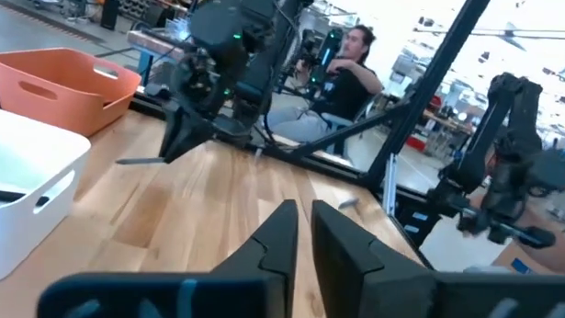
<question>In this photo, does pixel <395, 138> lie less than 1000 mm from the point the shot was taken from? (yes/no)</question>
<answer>Yes.</answer>
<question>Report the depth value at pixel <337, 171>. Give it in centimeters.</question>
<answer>Approximately 74.7 cm.</answer>
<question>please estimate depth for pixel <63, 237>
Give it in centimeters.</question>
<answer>Looks like 28.7 cm.</answer>
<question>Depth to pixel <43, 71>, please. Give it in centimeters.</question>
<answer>I'd say 49.5 cm.</answer>
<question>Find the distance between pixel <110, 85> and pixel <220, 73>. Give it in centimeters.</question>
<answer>I get 33.3 cm.</answer>
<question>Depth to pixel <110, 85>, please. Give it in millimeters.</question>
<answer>I'd estimate 574 mm.</answer>
